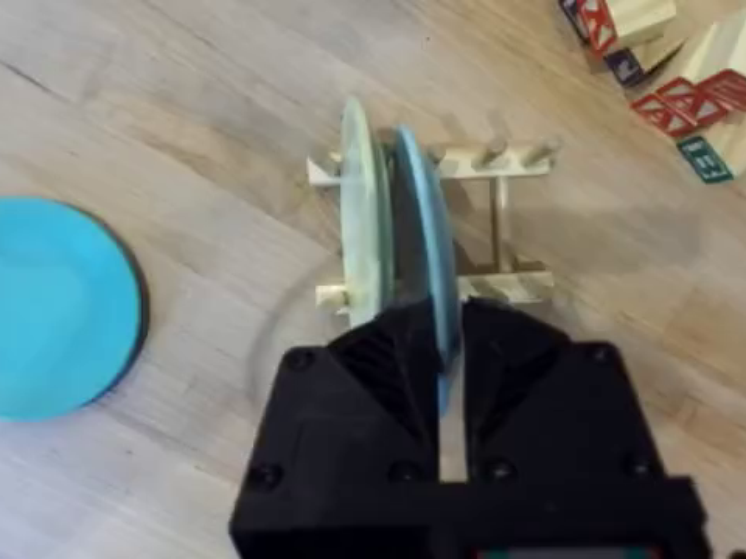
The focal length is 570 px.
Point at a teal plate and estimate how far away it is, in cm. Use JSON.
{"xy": [44, 294], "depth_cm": 29.1}
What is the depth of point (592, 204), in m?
0.318
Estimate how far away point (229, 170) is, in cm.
30.1
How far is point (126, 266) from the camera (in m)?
0.292
